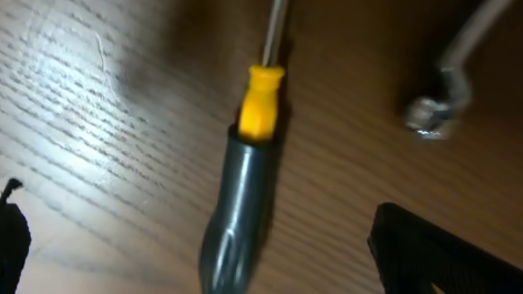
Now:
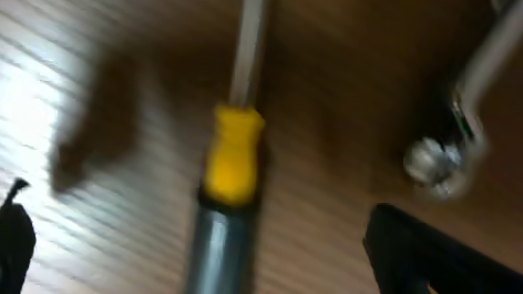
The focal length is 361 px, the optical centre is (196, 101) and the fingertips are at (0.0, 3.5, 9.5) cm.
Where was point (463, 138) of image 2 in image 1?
[451, 95]
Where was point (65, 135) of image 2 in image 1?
[122, 83]
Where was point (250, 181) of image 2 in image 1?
[274, 123]
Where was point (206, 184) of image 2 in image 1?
[237, 126]
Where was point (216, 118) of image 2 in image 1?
[249, 74]
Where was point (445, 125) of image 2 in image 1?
[439, 85]
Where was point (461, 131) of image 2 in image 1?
[449, 90]
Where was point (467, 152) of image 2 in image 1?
[454, 104]
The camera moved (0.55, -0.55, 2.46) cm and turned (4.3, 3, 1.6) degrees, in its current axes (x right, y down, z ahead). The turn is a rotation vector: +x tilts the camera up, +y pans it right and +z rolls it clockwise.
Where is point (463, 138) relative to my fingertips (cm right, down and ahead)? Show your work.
In image 1: (451, 95)
Lens distortion: small
With the camera's turn undone = (451, 95) rotated by (-4.3, -3, -1.6) degrees = (424, 115)
Parallax in x = 424 - 463 = -39 px
Pixels from centre = 424 - 196 = 228 px
Depth = (focal length * move right - pixels from centre * move ahead) / parallax = (361 * 0.55 - 228 * 2.46) / (-39) = (198.55 - 560.88) / (-39) = -362.33 / (-39) = 9.3 cm
Right of the camera = (x - centre x) * depth / focal length = (463 - 196) * 9.3 / 361 = 6.9 cm
Down from the camera = (y - centre y) * depth / focal length = (138 - 101) * 9.3 / 361 = 1.0 cm
From the fingertips = (right, down, depth) - fingertips = (6.9, 1.0, 9.3) - (0.0, 3.5, 9.5) = (6.9, -2.5, -0.2) cm
Would closing now pinch that exact spot? no
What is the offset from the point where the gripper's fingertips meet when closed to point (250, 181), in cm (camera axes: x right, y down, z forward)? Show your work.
In image 1: (274, 123)
Lens distortion: small
With the camera's turn undone = (274, 123) rotated by (-4.3, -3, -1.6) degrees = (256, 148)
Parallax in y = 148 - 181 = -33 px
Pixels from centre = 148 - 101 = 47 px
Depth = (focal length * move down - pixels from centre * move ahead) / parallax = (361 * (-0.55) - 47 * 2.46) / (-33) = (-198.55 - 115.62) / (-33) = -314.17 / (-33) = 9.5 cm
Right of the camera = (x - centre x) * depth / focal length = (250 - 196) * 9.5 / 361 = 1.4 cm
Down from the camera = (y - centre y) * depth / focal length = (181 - 101) * 9.5 / 361 = 2.1 cm
From the fingertips = (right, down, depth) - fingertips = (1.4, 2.1, 9.5) - (0.0, 3.5, 9.5) = (1.4, -1.4, 0.0) cm
Would closing now pinch that exact spot? maybe
